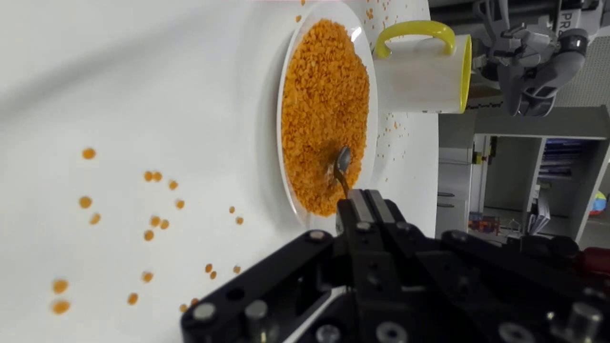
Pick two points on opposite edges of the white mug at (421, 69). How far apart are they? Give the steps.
Real size ~ 9.6 cm
Opposite edges: (421, 112), (423, 20)
Size in pixels = sqrt((423 - 421)**2 + (112 - 20)**2) = 92 px
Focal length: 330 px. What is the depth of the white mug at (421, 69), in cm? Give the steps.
Distance from the camera = focal length * real size / size in pixels = 330 * 9.6 / 92 = 34.4 cm
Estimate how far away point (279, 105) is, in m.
0.20
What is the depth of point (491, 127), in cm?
224.2
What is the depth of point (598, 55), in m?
2.07
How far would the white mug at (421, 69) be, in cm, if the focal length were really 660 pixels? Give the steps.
Distance from the camera = focal length * real size / size in pixels = 660 * 9.6 / 92 = 68.9 cm
